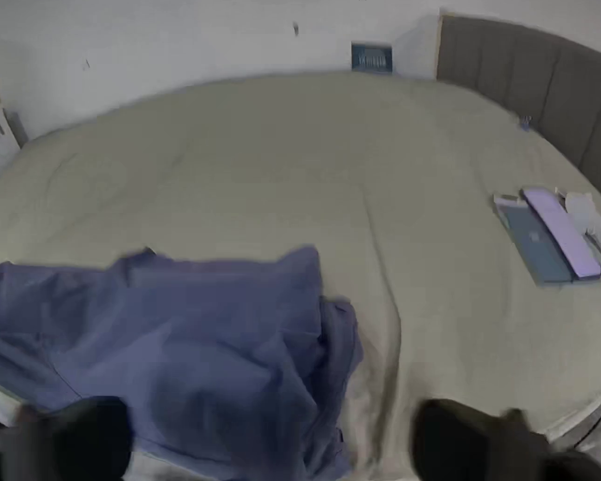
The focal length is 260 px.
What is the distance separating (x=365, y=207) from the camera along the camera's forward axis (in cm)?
27.0

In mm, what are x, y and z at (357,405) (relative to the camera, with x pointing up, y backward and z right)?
(-101, -142, 38)

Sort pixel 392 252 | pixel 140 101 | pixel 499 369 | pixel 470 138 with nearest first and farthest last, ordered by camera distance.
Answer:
pixel 499 369 < pixel 392 252 < pixel 470 138 < pixel 140 101

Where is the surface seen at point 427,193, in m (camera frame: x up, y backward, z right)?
(0.058, -0.288, 0.149)

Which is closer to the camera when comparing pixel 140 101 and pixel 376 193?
pixel 376 193

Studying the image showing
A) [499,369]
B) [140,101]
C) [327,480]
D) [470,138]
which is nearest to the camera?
[327,480]

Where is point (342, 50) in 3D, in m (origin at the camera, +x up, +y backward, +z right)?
(0.791, -0.922, 0.187)

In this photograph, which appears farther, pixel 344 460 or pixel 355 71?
pixel 355 71

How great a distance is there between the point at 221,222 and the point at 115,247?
12.2 centimetres

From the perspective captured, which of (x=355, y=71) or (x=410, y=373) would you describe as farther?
(x=355, y=71)

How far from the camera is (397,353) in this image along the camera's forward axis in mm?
164

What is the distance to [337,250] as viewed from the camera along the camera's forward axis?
23.0cm

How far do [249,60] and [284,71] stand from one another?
15.1 cm

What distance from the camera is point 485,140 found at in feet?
1.298

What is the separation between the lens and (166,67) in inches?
35.42

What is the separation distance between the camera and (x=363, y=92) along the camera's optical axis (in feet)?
1.978

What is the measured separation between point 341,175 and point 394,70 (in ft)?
3.286

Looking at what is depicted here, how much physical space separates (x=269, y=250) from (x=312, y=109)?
0.381m

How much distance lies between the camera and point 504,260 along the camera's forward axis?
0.712 feet

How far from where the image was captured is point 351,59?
95.0 cm

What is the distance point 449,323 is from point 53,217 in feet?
1.703

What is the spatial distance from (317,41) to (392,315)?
1.122 m

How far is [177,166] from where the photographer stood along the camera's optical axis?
350mm
